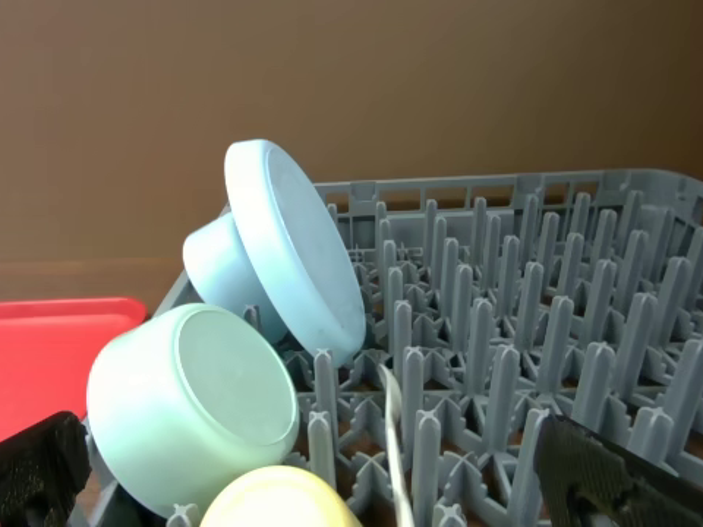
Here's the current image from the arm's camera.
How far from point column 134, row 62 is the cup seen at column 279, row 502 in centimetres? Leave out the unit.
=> 54
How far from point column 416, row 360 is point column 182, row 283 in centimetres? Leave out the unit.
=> 18
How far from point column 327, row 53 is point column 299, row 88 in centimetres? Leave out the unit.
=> 5
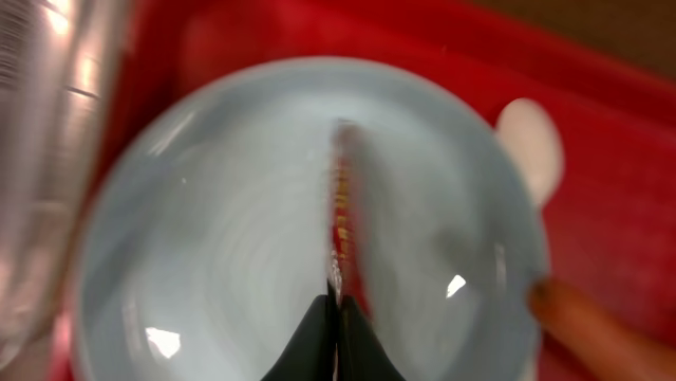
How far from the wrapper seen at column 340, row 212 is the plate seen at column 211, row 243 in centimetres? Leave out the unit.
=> 5
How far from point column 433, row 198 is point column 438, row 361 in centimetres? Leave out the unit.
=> 8
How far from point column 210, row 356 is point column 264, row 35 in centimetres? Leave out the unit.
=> 13
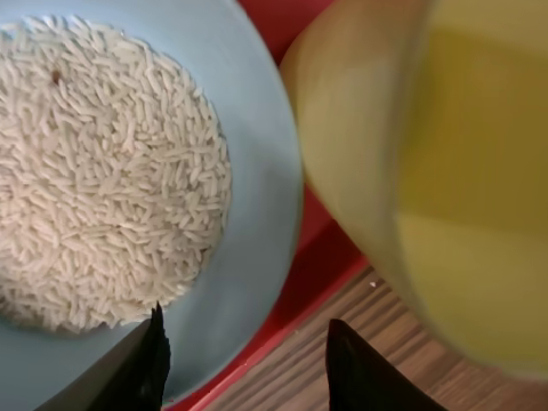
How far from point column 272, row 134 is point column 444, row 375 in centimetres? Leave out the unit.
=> 16
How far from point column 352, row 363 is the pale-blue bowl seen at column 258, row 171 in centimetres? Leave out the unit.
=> 5
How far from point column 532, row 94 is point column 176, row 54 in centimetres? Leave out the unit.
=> 9
